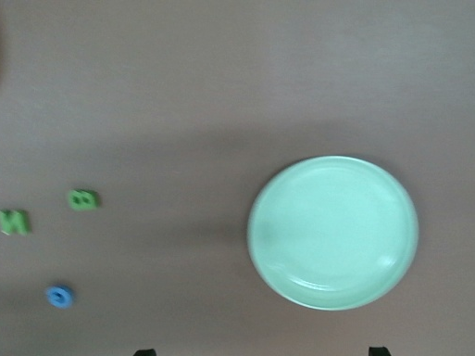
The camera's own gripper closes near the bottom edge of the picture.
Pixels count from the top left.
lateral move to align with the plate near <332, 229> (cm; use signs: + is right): 7.1
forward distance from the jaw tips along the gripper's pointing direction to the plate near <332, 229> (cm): 28.7
